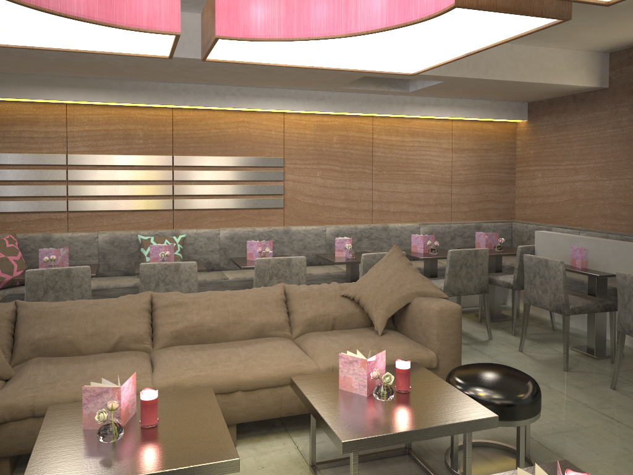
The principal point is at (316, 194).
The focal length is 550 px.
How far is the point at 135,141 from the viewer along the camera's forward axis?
196 inches

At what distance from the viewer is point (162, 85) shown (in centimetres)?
487

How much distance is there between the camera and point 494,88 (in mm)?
5147

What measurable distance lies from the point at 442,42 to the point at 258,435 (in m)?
2.13

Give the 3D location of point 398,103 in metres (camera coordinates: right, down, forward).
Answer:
(0.84, -0.94, 5.63)

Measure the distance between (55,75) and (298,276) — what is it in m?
2.66

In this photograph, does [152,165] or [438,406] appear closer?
[438,406]

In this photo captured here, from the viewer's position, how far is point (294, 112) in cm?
547

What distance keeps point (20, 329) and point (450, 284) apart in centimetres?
304

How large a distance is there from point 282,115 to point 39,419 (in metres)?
3.63

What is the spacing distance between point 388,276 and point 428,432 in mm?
1342

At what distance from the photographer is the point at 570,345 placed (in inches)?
172

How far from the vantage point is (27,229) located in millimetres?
4730

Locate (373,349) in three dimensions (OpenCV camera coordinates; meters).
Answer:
(0.31, 0.84, 2.99)

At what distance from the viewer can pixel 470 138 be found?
241 inches

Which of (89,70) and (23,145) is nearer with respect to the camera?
(89,70)

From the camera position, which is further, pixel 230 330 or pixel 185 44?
pixel 185 44

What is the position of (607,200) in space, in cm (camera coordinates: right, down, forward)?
(273, 6, 512)

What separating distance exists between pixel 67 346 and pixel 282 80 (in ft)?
9.25

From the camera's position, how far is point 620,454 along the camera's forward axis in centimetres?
265

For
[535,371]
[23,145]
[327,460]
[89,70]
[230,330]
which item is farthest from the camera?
[23,145]

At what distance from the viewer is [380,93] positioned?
5.46 meters

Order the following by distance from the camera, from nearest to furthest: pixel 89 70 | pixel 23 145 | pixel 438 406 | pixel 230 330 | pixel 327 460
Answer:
1. pixel 438 406
2. pixel 327 460
3. pixel 230 330
4. pixel 89 70
5. pixel 23 145
